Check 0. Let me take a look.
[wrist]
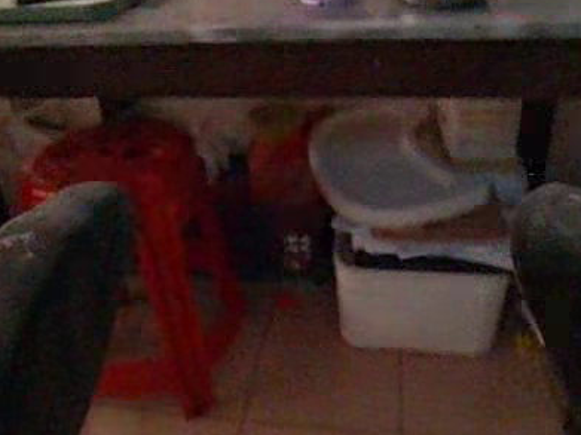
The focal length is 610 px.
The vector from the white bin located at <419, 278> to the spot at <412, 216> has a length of 4.3 inches.
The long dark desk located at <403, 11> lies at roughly 27.2 inches from the camera.
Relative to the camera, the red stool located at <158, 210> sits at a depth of 36.1 inches.
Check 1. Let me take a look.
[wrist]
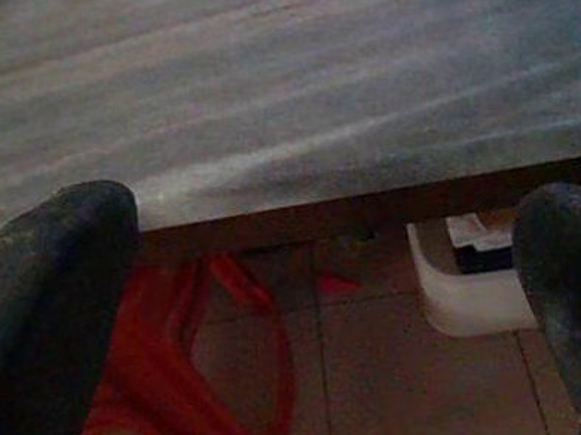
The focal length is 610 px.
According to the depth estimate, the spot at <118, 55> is 8.1 inches from the camera.
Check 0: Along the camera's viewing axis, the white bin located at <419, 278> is 42.1 inches out.
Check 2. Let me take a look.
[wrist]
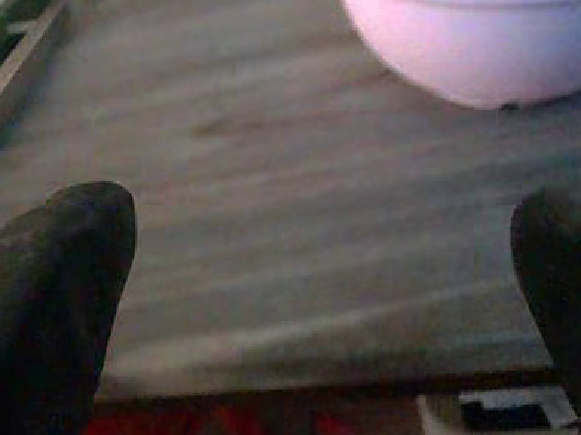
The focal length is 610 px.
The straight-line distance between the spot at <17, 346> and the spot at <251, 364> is 4.3 inches.
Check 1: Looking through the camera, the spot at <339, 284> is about 35.7 inches away.
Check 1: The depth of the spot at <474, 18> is 7.3 inches.
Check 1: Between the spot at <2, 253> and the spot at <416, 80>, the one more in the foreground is the spot at <2, 253>.
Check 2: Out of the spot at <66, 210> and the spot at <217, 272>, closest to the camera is the spot at <66, 210>.
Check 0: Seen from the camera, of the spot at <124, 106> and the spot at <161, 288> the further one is the spot at <124, 106>.
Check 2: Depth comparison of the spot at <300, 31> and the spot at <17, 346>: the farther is the spot at <300, 31>.
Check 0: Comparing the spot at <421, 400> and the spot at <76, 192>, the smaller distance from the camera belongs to the spot at <76, 192>.
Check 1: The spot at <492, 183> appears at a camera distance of 6.0 inches.
